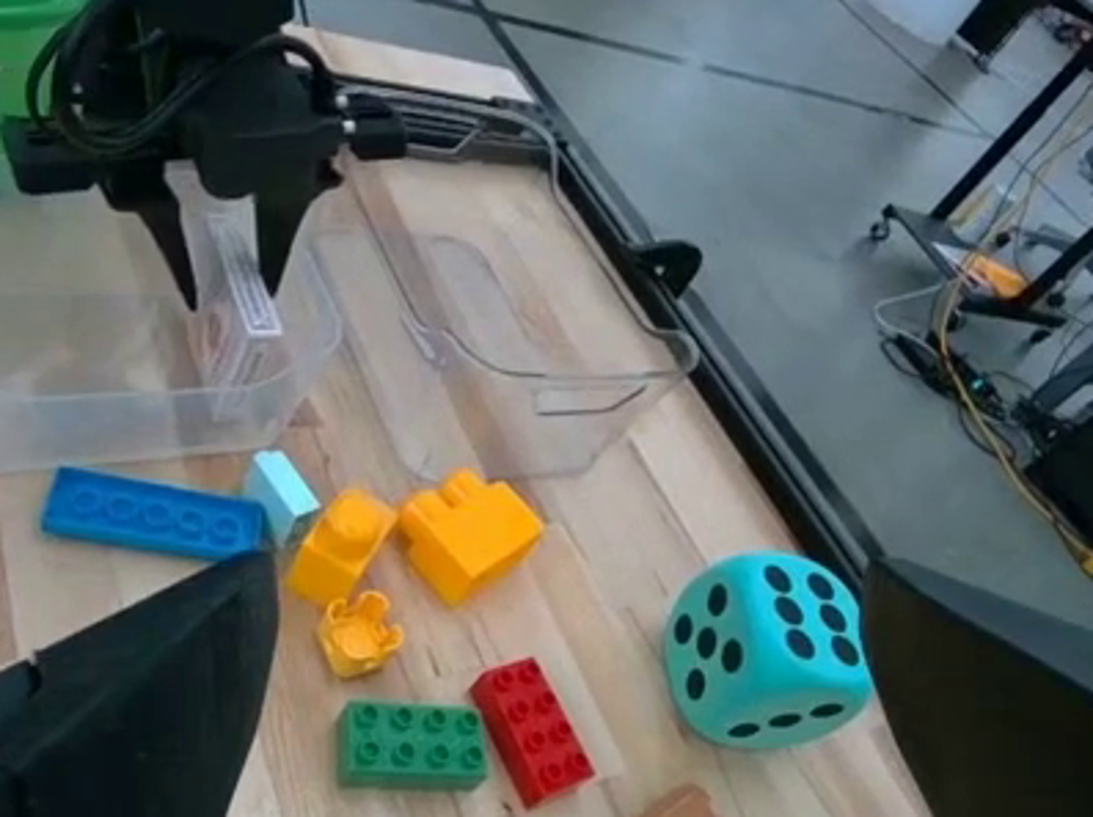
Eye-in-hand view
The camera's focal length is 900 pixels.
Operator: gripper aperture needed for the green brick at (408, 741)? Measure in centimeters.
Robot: 3.5cm.
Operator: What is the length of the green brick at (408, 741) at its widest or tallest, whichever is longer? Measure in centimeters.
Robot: 6.5cm.
